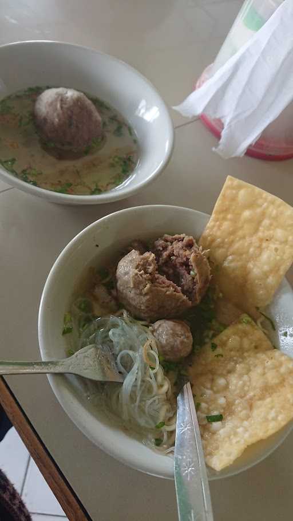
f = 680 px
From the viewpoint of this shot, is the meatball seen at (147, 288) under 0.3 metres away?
no
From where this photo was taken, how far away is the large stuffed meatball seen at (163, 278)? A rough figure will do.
roughly 47 centimetres
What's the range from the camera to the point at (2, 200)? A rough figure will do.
roughly 51 centimetres
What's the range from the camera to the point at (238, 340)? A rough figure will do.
roughly 47 centimetres
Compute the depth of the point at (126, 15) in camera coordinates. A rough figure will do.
roughly 66 centimetres
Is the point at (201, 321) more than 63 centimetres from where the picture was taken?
no
